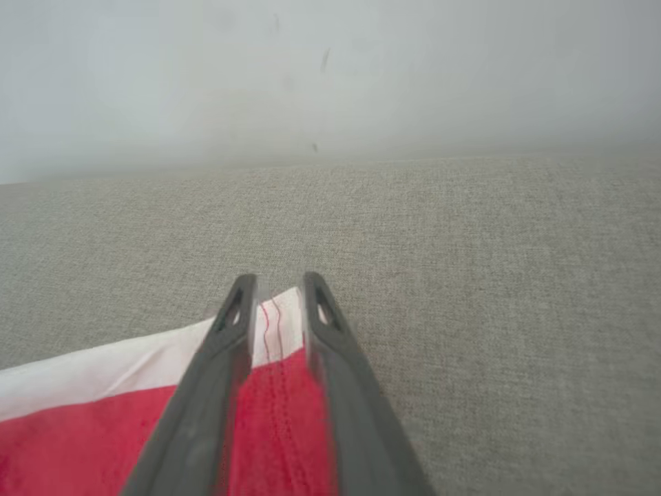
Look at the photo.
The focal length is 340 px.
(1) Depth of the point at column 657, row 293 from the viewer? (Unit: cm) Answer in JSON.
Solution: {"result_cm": 12}
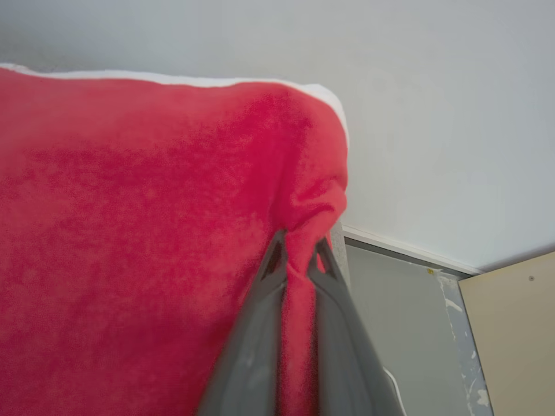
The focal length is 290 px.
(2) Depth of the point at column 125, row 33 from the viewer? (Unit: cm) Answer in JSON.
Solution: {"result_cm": 33}
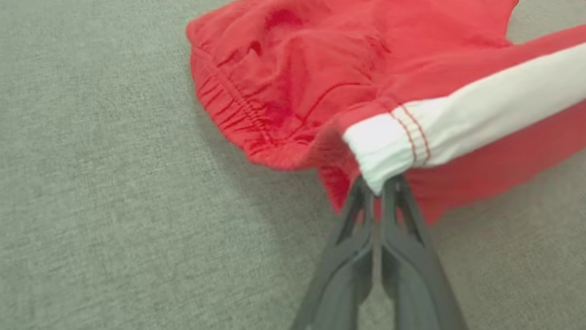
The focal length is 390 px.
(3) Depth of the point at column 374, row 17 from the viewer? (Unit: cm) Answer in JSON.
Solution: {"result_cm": 30}
